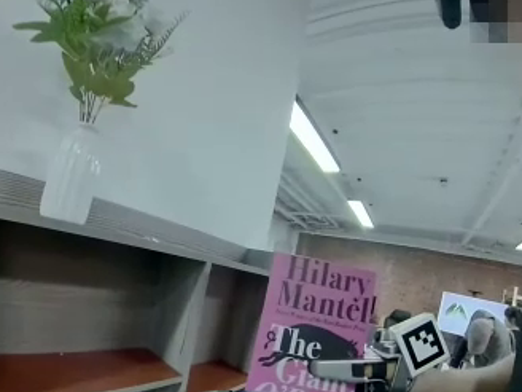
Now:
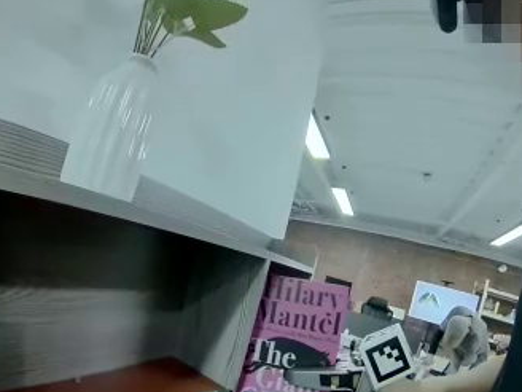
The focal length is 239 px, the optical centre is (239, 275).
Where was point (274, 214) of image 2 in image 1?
[254, 227]
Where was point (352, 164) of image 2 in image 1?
[367, 176]
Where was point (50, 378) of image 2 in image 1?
[40, 350]
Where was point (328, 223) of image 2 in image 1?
[350, 237]
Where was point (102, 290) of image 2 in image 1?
[82, 287]
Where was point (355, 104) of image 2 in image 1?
[361, 116]
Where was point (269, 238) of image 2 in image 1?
[245, 248]
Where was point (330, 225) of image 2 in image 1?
[351, 239]
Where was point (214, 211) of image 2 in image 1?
[178, 226]
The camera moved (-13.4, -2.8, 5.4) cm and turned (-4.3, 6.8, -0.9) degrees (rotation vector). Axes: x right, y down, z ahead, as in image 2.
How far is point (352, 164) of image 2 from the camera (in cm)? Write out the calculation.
In image 1: (367, 176)
Lens distortion: too large to triangulate
Estimated depth ~ 289.1 cm
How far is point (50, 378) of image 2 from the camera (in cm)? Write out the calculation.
In image 1: (40, 350)
Lens distortion: too large to triangulate
Estimated depth ~ 22.8 cm
